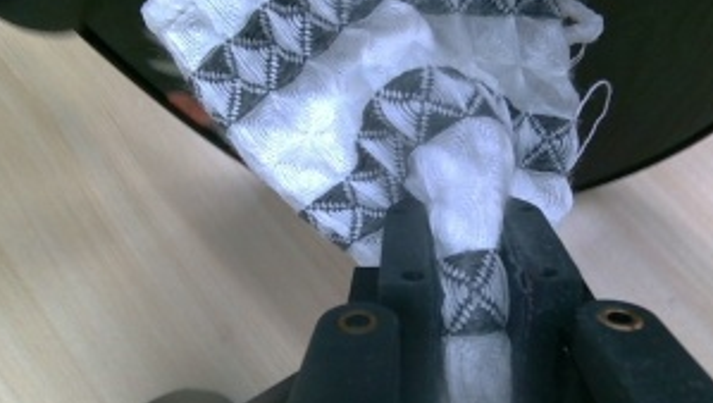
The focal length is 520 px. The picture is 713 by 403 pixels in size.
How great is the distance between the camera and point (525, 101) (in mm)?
97

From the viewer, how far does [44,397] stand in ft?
0.599

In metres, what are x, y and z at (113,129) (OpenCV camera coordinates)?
(-0.094, -0.028, 0.215)

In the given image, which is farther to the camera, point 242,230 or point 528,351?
point 242,230

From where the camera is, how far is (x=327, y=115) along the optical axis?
3.69 inches

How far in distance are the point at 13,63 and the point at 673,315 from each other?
10.96 inches

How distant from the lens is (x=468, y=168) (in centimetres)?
8.6

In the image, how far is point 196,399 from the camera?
6.1 centimetres

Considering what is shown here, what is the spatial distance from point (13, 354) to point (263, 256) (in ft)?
0.290

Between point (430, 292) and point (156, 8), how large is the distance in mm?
68

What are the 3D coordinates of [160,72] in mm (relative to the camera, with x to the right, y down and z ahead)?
(-52, -35, 146)

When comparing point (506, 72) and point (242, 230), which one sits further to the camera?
point (242, 230)

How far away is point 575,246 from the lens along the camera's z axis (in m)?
0.190

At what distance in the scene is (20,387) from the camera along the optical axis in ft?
0.604

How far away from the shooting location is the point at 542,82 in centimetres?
9.7

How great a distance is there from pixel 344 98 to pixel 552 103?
4.0 centimetres

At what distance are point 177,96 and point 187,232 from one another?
6.2cm

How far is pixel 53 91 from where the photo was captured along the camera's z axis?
22.2 centimetres

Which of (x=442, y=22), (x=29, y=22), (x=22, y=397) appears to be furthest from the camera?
(x=22, y=397)

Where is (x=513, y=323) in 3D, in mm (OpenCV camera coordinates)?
(24, 19, 77)

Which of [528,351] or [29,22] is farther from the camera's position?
[29,22]

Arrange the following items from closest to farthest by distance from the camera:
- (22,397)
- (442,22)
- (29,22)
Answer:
(442,22) → (29,22) → (22,397)
